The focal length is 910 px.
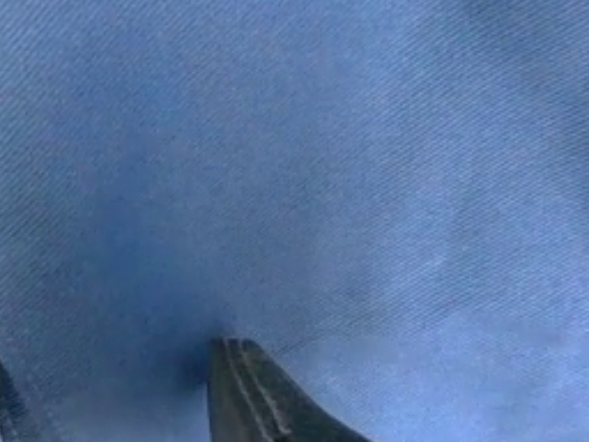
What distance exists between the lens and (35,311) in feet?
0.489

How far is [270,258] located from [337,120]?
0.084 feet

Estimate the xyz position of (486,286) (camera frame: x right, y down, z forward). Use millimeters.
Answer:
(31, 11, 155)

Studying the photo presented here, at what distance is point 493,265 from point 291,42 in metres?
0.051

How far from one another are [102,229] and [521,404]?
81 millimetres

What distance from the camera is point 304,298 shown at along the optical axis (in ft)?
0.503

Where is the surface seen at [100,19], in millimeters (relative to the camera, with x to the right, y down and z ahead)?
(-28, -29, 127)

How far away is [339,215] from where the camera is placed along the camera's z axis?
0.146 meters

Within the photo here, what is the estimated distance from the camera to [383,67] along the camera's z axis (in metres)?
0.135

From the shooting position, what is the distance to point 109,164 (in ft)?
0.452

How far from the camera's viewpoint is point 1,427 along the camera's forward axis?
0.528 feet

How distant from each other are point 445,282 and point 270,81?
4.6cm

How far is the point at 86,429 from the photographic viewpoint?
0.163 metres

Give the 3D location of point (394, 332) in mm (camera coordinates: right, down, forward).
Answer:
(16, 19, 158)

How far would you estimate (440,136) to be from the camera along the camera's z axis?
5.56 inches

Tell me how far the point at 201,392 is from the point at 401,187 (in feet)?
0.166

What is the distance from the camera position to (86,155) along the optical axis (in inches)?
5.38
